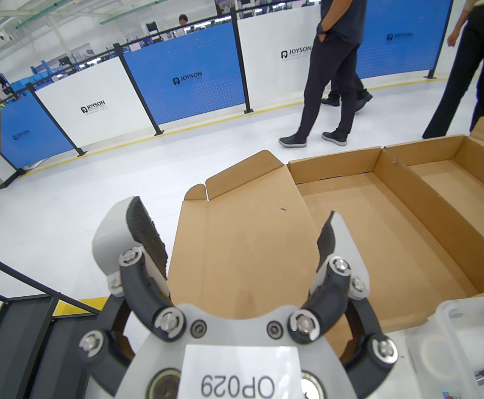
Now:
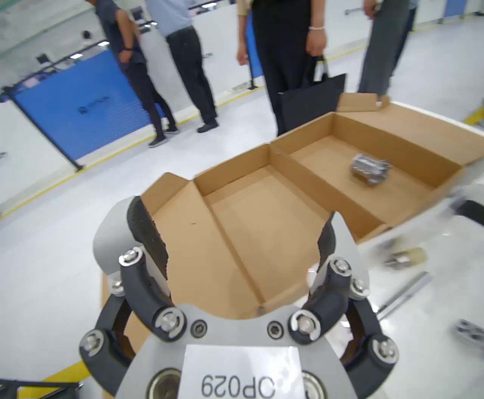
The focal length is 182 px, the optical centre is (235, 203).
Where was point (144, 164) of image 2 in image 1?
[214, 143]
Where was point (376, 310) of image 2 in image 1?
[470, 368]
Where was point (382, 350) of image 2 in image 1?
on the gripper
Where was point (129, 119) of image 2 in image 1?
[212, 98]
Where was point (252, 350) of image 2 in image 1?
on the gripper
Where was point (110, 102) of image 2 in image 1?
[201, 78]
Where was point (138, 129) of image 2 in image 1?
[221, 109]
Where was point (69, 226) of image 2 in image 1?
[139, 179]
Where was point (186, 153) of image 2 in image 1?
[256, 142]
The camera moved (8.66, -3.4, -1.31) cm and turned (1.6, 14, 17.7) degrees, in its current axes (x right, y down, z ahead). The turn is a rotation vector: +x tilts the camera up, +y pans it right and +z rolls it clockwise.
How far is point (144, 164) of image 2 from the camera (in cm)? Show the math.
In image 1: (214, 143)
Lens distortion: small
With the camera's turn undone = (214, 143) rotated by (-1.6, -14, -17.7) degrees = (150, 161)
Disparity in x = 150 - 144 = 6 px, too small to triangulate
Depth by eye ≈ 211.0 cm
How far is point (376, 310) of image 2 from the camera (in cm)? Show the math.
In image 1: (470, 368)
Lens distortion: too large to triangulate
Depth by eye ≈ 23.5 cm
